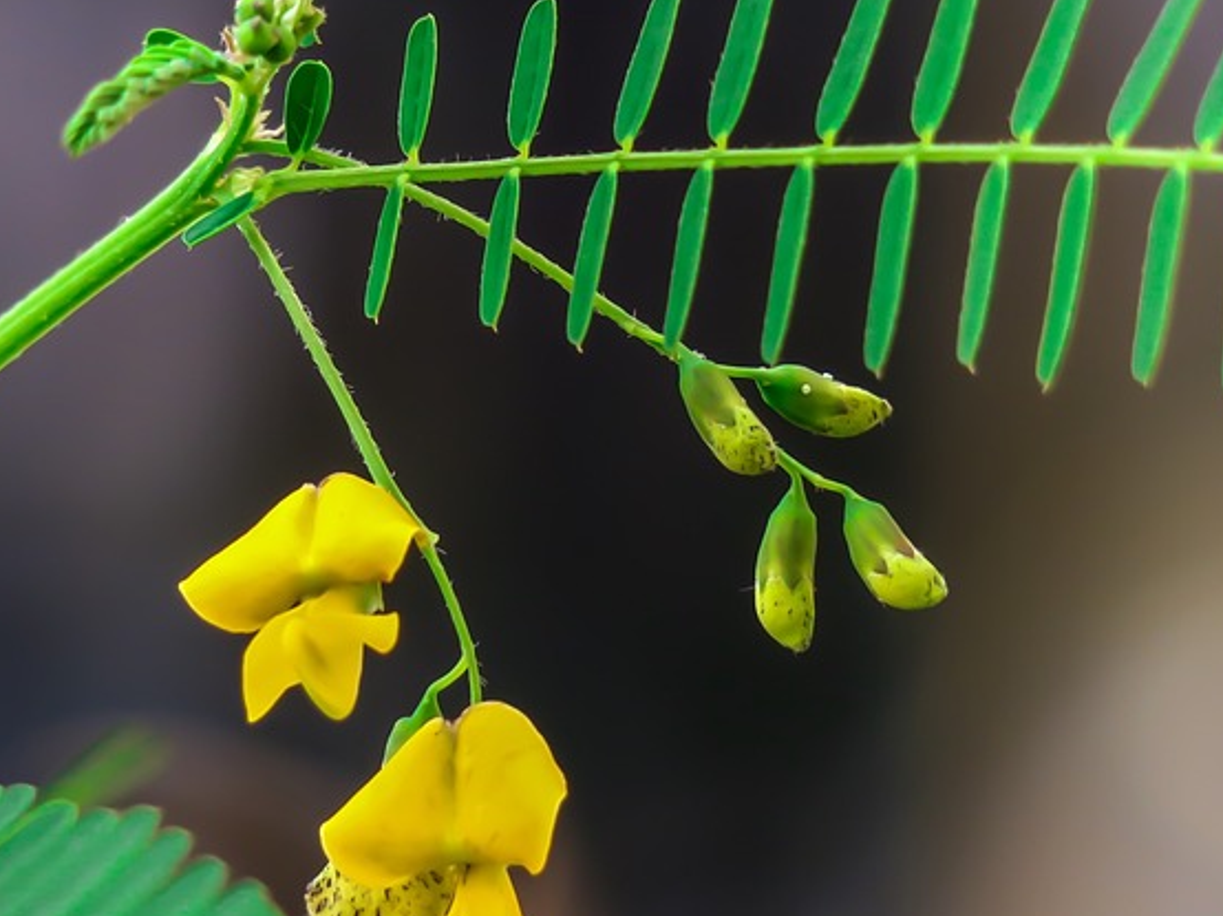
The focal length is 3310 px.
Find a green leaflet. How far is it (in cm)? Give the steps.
Location: (1065, 272)
Edges: (1047, 387), (1087, 162)
Apparent span = √((1087 - 1047)² + (387 - 162)²) = 229 px
Physical span ≈ 1.2 cm
Distance from the camera = focal length × physical span / apparent span = 3310 × 1.2 / 229 = 17.3 cm
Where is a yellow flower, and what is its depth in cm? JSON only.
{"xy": [442, 855], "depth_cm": 19.6}
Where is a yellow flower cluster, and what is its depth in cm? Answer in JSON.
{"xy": [427, 784], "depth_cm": 19.4}
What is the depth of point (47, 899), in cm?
16.7
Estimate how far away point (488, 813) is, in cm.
19.5
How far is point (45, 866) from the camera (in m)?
0.168
